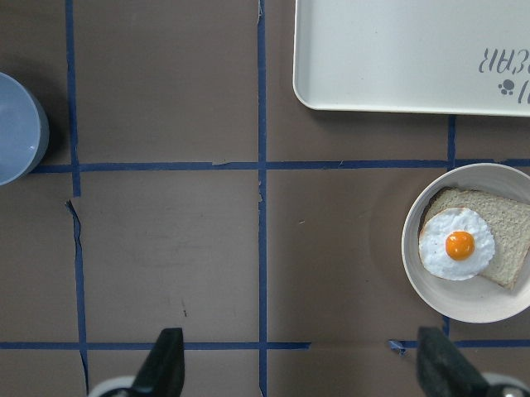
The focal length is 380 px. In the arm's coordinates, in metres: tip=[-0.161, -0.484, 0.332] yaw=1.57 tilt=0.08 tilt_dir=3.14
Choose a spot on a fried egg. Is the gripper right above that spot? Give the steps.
Fried egg: at (457, 243)
Where the gripper would land: (279, 236)
Gap right in the picture ~ 0.215 m
Gap up in the picture ~ -0.009 m
Picture right, in the arm's axes = (cos(yaw), sin(yaw)) = (cos(1.57), sin(1.57)) = (0.001, 1.000)
Picture up, in the arm's axes = (-sin(yaw), cos(yaw)) = (-1.000, 0.001)
Move = gap right * picture right + gap up * picture up = 0.215 * (0.001, 1.000) + (-0.009) * (-1.000, 0.001) = (0.009, 0.215) m
Goal = tip + move = (-0.161, -0.484) + (0.009, 0.215) = (-0.152, -0.269) m
Distance to move = sqrt(0.009**2 + 0.215**2) = 0.215 m
Lined up (within 0.02 m)? 0.215 >= 0.02, so no
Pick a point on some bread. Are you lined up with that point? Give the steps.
Bread: at (507, 215)
Where the gripper would land: (279, 236)
Gap right in the picture ~ 0.284 m
Gap up in the picture ~ 0.023 m
Picture right, in the arm's axes = (cos(yaw), sin(yaw)) = (cos(1.57), sin(1.57)) = (0.001, 1.000)
Picture up, in the arm's axes = (-sin(yaw), cos(yaw)) = (-1.000, 0.001)
Move = gap right * picture right + gap up * picture up = 0.284 * (0.001, 1.000) + 0.023 * (-1.000, 0.001) = (-0.023, 0.284) m
Goal = tip + move = (-0.161, -0.484) + (-0.023, 0.284) = (-0.184, -0.200) m
Distance to move = sqrt((-0.023)**2 + 0.284**2) = 0.285 m
Lined up (within 0.02 m)? 0.285 >= 0.02, so no
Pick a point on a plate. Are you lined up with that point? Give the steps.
Plate: at (475, 299)
Where the gripper would land: (279, 236)
Gap right in the picture ~ 0.254 m
Gap up in the picture ~ -0.088 m
Picture right, in the arm's axes = (cos(yaw), sin(yaw)) = (cos(1.57), sin(1.57)) = (0.001, 1.000)
Picture up, in the arm's axes = (-sin(yaw), cos(yaw)) = (-1.000, 0.001)
Move = gap right * picture right + gap up * picture up = 0.254 * (0.001, 1.000) + (-0.088) * (-1.000, 0.001) = (0.088, 0.254) m
Goal = tip + move = (-0.161, -0.484) + (0.088, 0.254) = (-0.073, -0.230) m
Distance to move = sqrt(0.088**2 + 0.254**2) = 0.269 m
Lined up (within 0.02 m)? 0.269 >= 0.02, so no
